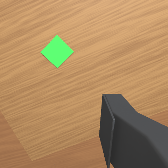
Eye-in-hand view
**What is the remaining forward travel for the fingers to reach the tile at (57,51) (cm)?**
29.5

